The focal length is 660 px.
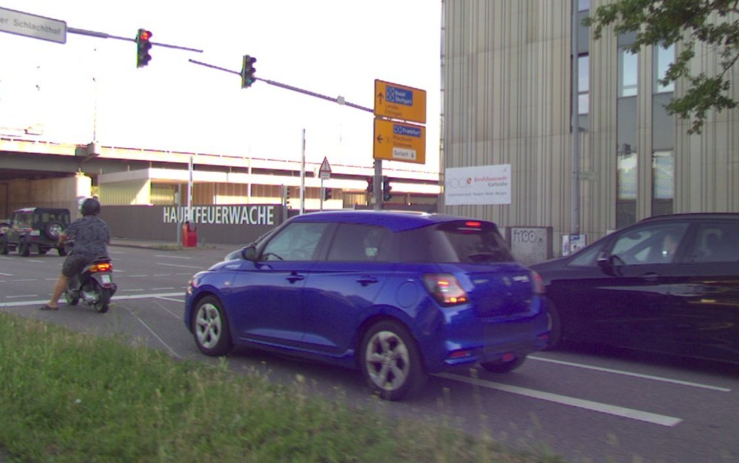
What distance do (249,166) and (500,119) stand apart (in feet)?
131

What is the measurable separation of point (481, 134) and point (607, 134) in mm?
5619

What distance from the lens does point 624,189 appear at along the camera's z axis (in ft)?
77.7

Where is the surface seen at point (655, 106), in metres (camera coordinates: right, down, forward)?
(10.14, -4.30, 22.68)

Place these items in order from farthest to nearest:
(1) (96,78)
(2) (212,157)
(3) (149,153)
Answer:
(2) (212,157) > (3) (149,153) > (1) (96,78)

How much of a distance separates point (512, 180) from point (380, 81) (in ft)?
26.5

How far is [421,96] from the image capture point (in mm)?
22955

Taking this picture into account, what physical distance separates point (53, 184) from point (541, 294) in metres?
58.6

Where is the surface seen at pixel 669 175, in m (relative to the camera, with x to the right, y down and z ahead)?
(10.55, -1.89, 22.54)

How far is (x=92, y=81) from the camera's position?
5369 centimetres

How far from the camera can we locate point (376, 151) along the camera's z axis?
21600mm

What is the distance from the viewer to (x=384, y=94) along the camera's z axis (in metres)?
21.8

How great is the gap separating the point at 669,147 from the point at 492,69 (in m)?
8.20

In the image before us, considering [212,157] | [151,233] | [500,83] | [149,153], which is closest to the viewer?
[500,83]

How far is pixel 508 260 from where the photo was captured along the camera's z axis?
5476mm

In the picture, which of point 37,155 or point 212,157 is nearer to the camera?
point 37,155

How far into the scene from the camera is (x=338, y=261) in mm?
5590

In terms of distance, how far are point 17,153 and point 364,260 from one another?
173 ft

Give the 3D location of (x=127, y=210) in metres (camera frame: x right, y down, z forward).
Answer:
(-17.84, -1.51, 49.65)

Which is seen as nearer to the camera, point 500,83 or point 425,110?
point 425,110

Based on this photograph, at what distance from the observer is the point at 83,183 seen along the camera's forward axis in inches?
2164

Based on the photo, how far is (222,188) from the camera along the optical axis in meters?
53.1

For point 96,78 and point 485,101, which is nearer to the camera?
point 485,101
